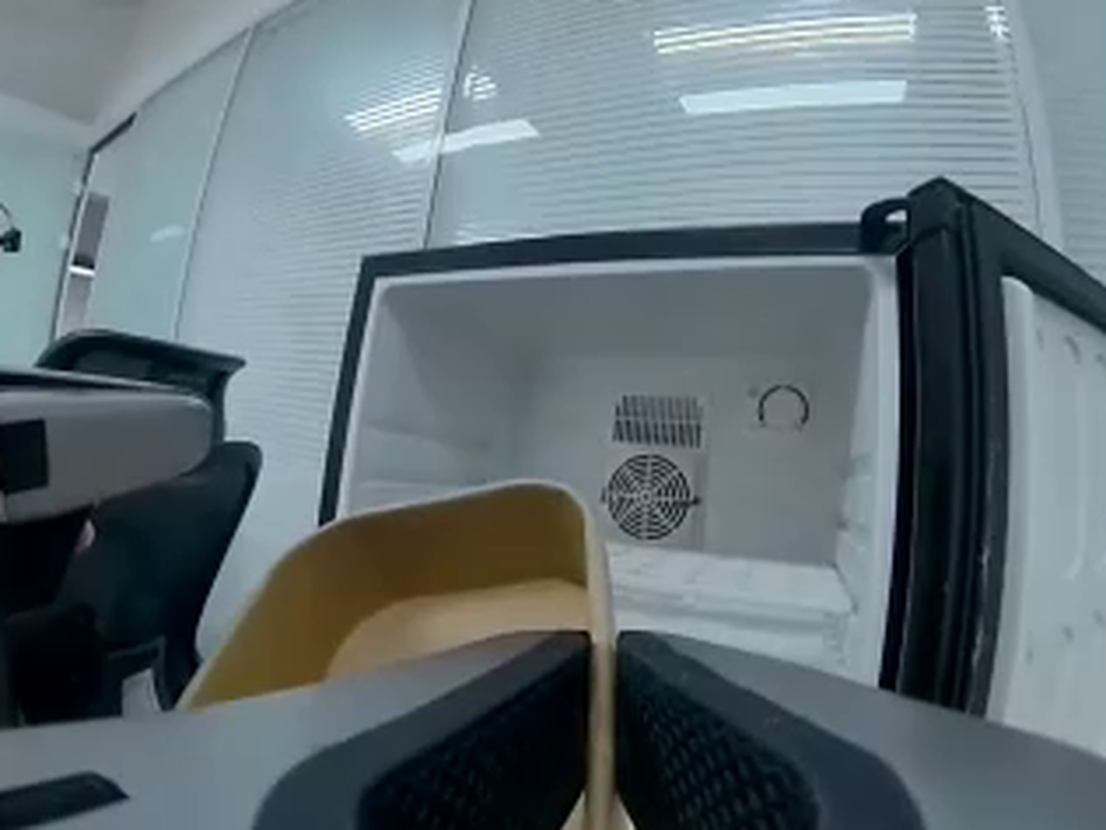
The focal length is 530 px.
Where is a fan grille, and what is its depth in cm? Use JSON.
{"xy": [649, 495], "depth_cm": 50.3}
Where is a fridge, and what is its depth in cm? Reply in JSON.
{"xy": [883, 446], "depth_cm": 26.2}
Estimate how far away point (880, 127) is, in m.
0.713
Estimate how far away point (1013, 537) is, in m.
0.207
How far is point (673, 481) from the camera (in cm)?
49.8
